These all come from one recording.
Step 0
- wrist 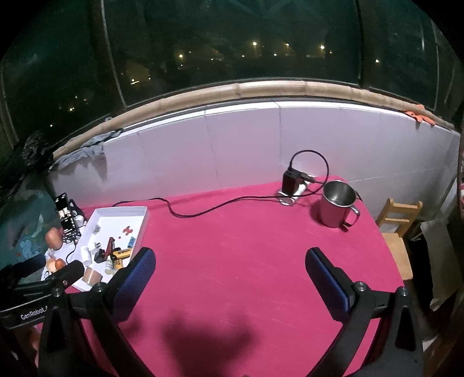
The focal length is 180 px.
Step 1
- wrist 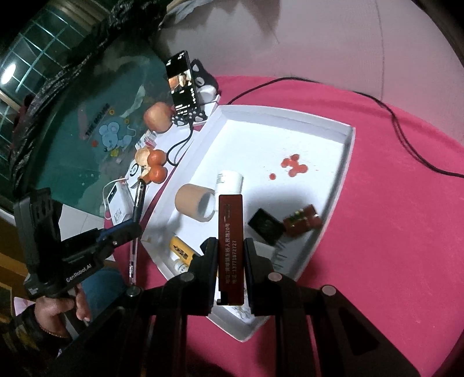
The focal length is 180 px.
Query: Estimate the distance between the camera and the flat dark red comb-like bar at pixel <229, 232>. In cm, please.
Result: 10.8 centimeters.
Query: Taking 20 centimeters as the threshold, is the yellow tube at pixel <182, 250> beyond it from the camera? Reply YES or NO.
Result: YES.
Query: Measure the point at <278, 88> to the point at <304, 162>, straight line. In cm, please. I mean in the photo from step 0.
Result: 24.2 centimeters.
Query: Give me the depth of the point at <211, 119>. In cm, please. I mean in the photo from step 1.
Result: 32.2 centimeters.
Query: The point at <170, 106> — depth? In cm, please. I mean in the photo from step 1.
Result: 50.8 centimeters.
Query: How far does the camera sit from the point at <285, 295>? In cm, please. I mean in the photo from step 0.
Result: 32.2 centimeters.
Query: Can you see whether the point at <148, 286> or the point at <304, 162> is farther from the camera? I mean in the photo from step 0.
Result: The point at <304, 162>.
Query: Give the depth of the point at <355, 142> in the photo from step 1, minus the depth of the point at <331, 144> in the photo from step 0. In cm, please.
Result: -27.1 centimeters.
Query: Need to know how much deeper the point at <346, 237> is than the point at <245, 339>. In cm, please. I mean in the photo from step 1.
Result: 2.5 centimeters.
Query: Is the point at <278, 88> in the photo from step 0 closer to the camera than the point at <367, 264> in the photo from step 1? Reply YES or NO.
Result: NO.
